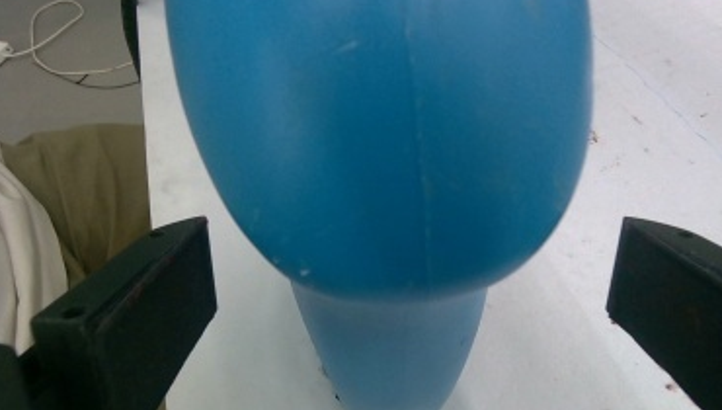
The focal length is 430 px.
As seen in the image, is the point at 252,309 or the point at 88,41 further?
the point at 88,41

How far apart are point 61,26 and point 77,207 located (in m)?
1.187

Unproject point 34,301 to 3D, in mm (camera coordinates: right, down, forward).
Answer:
(-197, 58, 258)

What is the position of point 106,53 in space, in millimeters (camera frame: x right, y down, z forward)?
(-668, -397, 1125)

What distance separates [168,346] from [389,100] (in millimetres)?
60

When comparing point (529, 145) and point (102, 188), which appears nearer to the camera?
point (529, 145)

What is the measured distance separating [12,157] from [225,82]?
14.92 inches

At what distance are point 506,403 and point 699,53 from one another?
26.5cm

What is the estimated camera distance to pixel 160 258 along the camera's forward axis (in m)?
0.073

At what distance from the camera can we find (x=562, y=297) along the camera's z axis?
0.190 meters

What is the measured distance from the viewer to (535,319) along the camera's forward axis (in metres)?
0.186

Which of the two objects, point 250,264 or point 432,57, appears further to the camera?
point 250,264

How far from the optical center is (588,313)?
0.610ft

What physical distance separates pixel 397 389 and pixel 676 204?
0.650ft

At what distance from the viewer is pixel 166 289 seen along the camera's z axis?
7.3 centimetres

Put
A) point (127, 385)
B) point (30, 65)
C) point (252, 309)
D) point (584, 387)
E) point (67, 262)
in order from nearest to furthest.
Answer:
point (127, 385)
point (584, 387)
point (252, 309)
point (67, 262)
point (30, 65)

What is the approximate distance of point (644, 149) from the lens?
23.3 centimetres

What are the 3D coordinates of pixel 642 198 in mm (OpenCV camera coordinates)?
(147, -4, 216)

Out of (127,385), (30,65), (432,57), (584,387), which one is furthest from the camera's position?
(30,65)

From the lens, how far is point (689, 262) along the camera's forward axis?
0.070 meters

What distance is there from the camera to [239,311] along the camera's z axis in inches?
7.80

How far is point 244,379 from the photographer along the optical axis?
181mm
